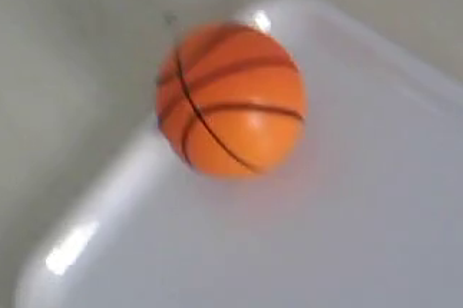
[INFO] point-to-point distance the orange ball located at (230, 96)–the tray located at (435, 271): 4.2 in
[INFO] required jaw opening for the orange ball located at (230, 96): 2.2 in
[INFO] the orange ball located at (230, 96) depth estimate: 9.9 in
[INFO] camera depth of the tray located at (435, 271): 11.0 in
